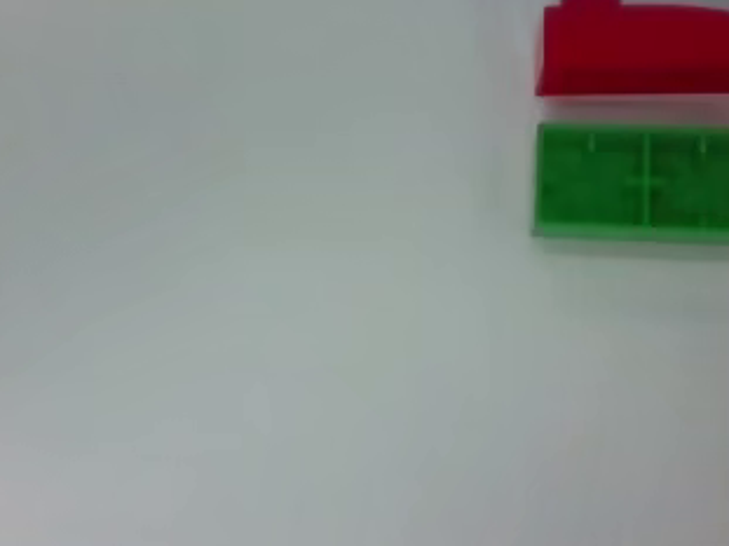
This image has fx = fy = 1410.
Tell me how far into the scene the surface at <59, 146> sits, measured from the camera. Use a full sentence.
The picture puts the surface at <59, 146> at a depth of 23.1 cm.

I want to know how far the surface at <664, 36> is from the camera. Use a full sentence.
The picture puts the surface at <664, 36> at a depth of 22.0 cm.

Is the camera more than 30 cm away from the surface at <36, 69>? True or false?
false

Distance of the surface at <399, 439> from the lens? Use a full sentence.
From the viewpoint of this photo, the surface at <399, 439> is 22.1 cm away.

